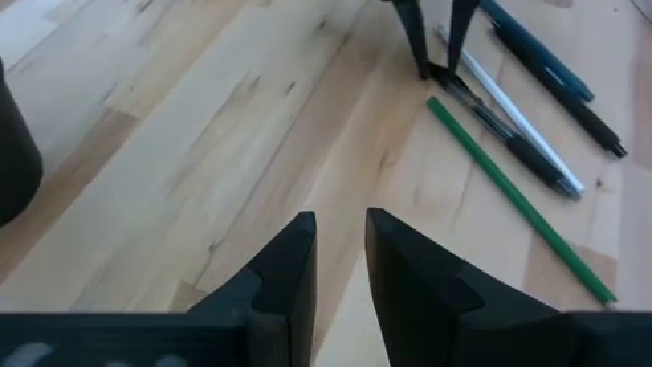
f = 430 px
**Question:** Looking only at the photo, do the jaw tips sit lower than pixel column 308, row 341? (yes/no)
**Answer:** No

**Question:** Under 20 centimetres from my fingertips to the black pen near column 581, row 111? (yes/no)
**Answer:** No

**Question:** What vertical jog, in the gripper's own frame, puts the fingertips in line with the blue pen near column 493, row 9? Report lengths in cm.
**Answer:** Up 4.7 centimetres

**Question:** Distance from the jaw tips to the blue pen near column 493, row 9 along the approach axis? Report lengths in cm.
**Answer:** 28.7 centimetres

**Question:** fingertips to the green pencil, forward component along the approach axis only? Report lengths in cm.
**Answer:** 10.6 centimetres

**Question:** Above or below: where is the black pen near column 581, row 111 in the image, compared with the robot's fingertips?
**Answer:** Above

